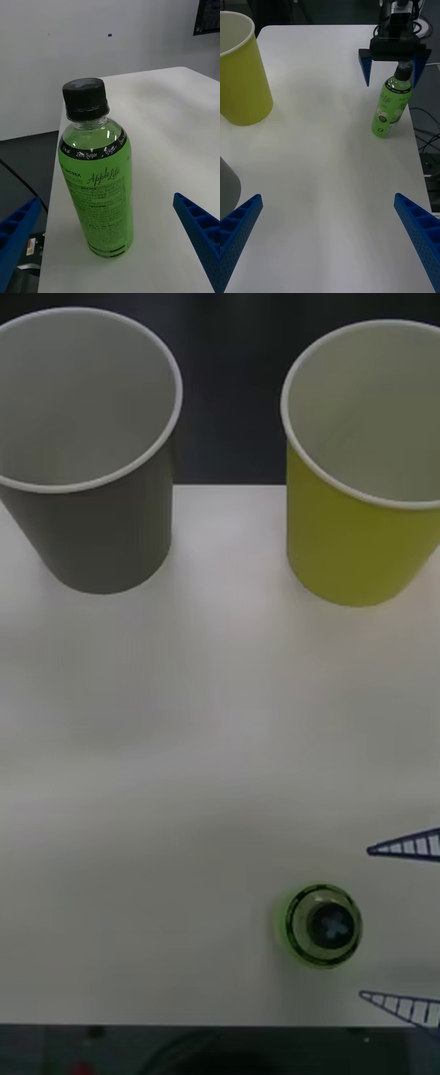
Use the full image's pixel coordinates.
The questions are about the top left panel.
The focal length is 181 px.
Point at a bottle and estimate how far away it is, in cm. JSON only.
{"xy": [97, 174], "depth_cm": 13.2}
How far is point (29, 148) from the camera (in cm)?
172.1
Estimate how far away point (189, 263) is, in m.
0.206
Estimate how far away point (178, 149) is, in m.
0.382
